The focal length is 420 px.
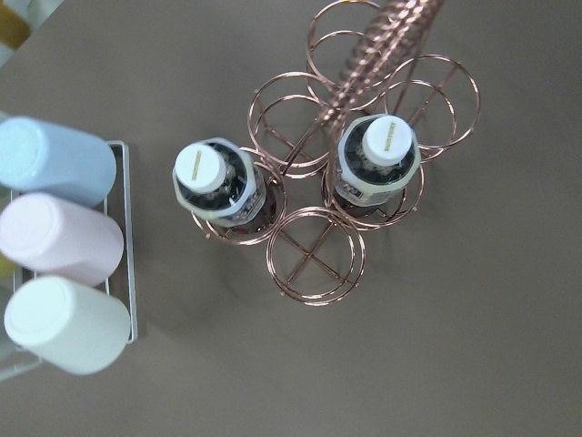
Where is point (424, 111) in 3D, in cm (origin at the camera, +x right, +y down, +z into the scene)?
(15.5, -12.8, 49.4)

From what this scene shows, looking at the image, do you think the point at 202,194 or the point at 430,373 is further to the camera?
the point at 430,373

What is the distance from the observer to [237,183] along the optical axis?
0.34 metres

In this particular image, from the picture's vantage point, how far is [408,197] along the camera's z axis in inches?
19.21

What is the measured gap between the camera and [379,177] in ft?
1.07

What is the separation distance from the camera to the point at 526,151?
486 millimetres

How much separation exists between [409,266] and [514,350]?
147mm

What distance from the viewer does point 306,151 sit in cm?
49.5

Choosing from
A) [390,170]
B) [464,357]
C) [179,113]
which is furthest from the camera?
[179,113]

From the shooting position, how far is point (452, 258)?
0.48 meters

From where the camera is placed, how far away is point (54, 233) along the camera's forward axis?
0.33 metres

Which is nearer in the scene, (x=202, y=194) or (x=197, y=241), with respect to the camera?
(x=202, y=194)

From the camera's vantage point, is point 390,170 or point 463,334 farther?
point 463,334

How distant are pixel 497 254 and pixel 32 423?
1.851ft

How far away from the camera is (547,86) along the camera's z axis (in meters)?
0.49

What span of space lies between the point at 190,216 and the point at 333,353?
8.95 inches

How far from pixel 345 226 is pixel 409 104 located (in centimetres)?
16.6

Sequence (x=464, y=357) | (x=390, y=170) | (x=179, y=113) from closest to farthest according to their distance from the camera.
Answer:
(x=390, y=170) < (x=464, y=357) < (x=179, y=113)

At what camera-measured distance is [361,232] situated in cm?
48.7

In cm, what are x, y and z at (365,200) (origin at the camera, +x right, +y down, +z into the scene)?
(6.5, -1.8, 37.2)

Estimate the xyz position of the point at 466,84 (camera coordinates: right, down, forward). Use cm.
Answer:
(20.4, -16.0, 49.4)

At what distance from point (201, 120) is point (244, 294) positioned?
21.1 centimetres

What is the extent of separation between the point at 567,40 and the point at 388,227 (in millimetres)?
305
